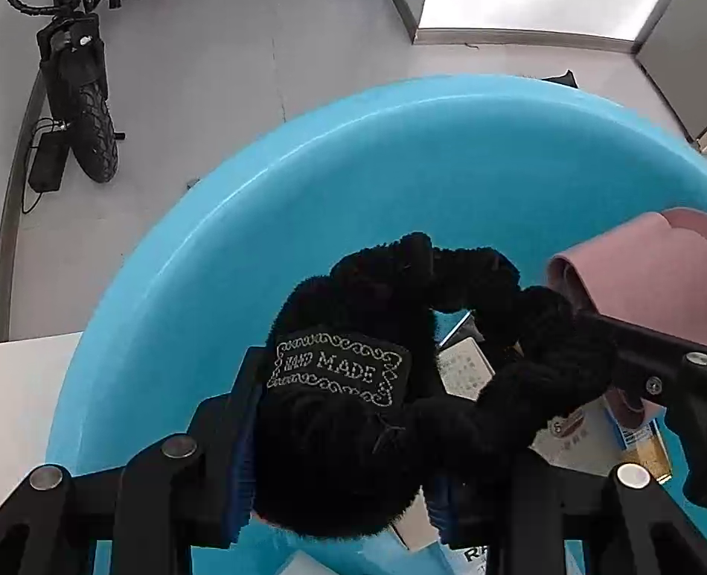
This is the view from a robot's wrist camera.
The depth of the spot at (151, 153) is 43.1 inches.
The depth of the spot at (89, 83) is 31.2 inches.
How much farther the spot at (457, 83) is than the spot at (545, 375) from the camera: 2.9 inches.
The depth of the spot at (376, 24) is 52.8 inches.
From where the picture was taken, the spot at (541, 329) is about 3.4 inches away.
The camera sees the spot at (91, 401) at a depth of 4.0 inches.
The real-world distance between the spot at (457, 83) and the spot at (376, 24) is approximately 56.6 inches.
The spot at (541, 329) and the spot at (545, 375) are 0.5 inches apart.
